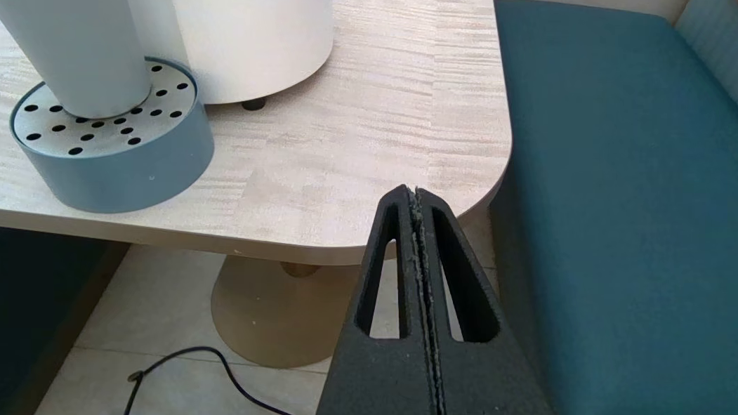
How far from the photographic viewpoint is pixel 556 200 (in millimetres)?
761

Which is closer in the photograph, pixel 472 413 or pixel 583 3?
pixel 472 413

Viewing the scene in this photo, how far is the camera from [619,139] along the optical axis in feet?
2.865

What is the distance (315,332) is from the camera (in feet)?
3.345

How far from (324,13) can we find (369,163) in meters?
0.142

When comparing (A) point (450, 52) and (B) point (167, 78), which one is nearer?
(B) point (167, 78)

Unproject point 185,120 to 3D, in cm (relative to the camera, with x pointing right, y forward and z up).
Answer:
(-12.4, 30.8, 5.9)

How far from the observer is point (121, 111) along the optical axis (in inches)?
12.16

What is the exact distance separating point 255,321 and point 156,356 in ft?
0.730

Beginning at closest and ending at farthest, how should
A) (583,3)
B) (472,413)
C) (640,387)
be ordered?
1. (472,413)
2. (640,387)
3. (583,3)

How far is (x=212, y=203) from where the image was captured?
0.319 metres

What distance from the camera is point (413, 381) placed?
6.5cm

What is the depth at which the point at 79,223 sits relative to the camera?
309 millimetres

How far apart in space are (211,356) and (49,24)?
86.6 cm

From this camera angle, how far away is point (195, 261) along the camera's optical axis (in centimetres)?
115.8

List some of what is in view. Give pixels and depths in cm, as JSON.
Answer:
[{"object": "drip tray", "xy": [119, 154], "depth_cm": 28.1}, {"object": "cup", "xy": [70, 32], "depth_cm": 25.9}]

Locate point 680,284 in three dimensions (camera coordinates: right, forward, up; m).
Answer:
(0.455, 0.652, -0.113)

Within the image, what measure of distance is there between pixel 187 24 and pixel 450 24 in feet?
0.986
